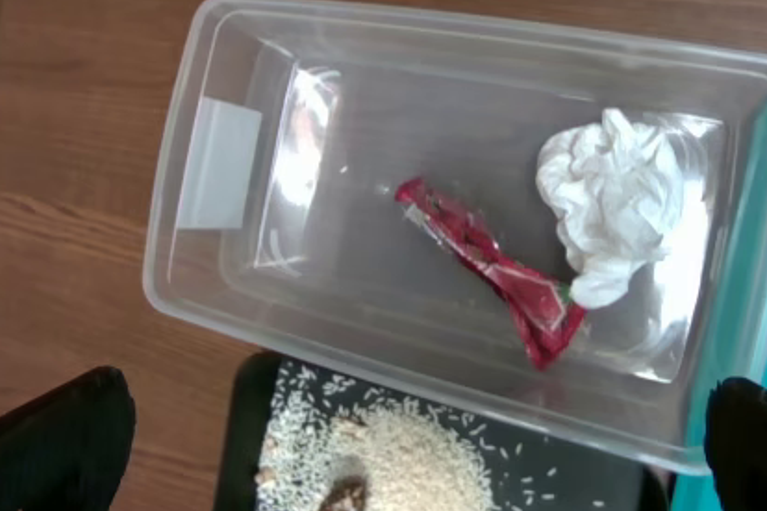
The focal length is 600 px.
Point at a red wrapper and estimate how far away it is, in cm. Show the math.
Pixel: (545, 315)
Opposite edges: (435, 190), (567, 345)
Size in pixels = √((567 − 435)² + (345 − 190)²) = 204 px
Physical size ≈ 12.1 cm
Distance = focal length × physical size ÷ size in pixels = 600 × 12.1 ÷ 204 = 35.6 cm
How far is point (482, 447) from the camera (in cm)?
38.4
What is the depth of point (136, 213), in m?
0.482
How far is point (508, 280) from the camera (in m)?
0.349
